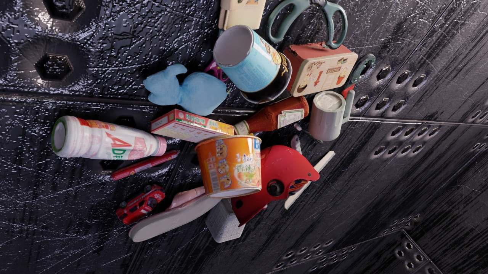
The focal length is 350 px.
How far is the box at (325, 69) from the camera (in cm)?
74.1
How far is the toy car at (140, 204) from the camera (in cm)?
81.1
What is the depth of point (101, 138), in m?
0.592
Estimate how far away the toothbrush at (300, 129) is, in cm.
98.1
